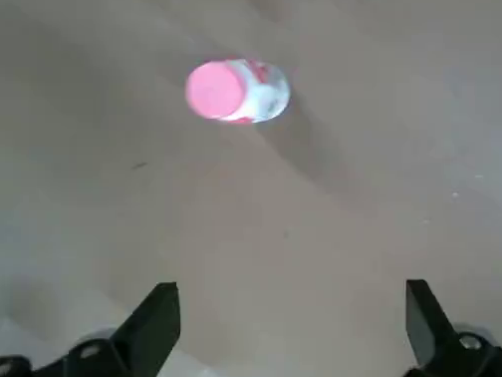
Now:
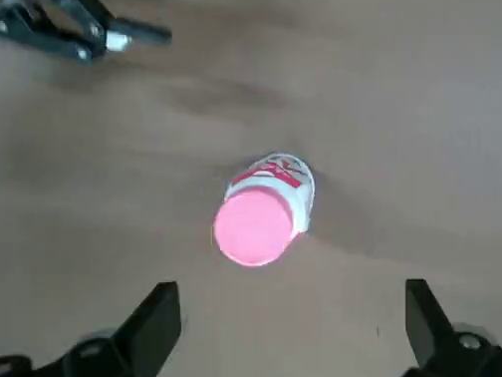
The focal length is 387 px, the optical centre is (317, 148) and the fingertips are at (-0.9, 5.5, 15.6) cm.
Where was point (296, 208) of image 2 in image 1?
[252, 95]
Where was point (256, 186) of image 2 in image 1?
[225, 63]
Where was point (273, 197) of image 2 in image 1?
[234, 76]
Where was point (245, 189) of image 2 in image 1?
[217, 63]
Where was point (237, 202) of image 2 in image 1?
[208, 68]
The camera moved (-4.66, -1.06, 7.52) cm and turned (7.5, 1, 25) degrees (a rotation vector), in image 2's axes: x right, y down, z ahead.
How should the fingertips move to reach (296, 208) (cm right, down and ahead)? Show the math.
Same point in image 1: (252, 95)
Lens distortion: small
Corrected for the turn = (252, 95) rotated by (-7.5, -1, -25) degrees = (240, 178)
Disparity in x = 240 - 296 = -56 px
Pixels from centre = 240 - 317 = -77 px
Depth = (focal length * move right - pixels from centre * move ahead) / disparity = (387 * (-4.66) - (-77) * 7.52) / (-56) = (-1803.42 - (-579.04)) / (-56) = -1224.38 / (-56) = 21.9 cm
Right of the camera = (x - centre x) * depth / focal length = (296 - 317) * 21.9 / 387 = -1.2 cm
Down from the camera = (y - centre y) * depth / focal length = (208 - 148) * 21.9 / 387 = 3.4 cm
From the fingertips = (right, down, depth) - fingertips = (-1.2, 3.4, 21.9) - (-0.9, 5.5, 15.6) = (-0.3, -2.1, 6.3) cm
If I closed now, would that point be between the fingertips? no
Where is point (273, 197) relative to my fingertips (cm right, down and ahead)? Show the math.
Same point in image 1: (234, 76)
Lens distortion: small
Corrected for the turn = (234, 76) rotated by (-7.5, -1, -25) degrees = (216, 168)
Disparity in x = 216 - 273 = -57 px
Pixels from centre = 216 - 317 = -101 px
Depth = (focal length * move right - pixels from centre * move ahead) / disparity = (387 * (-4.66) - (-101) * 7.52) / (-57) = (-1803.42 - (-759.52)) / (-57) = -1043.9 / (-57) = 18.3 cm
Right of the camera = (x - centre x) * depth / focal length = (273 - 317) * 18.3 / 387 = -2.1 cm
Down from the camera = (y - centre y) * depth / focal length = (197 - 148) * 18.3 / 387 = 2.3 cm
From the fingertips = (right, down, depth) - fingertips = (-2.1, 2.3, 18.3) - (-0.9, 5.5, 15.6) = (-1.2, -3.2, 2.7) cm
If I closed now, would that point be between the fingertips? no
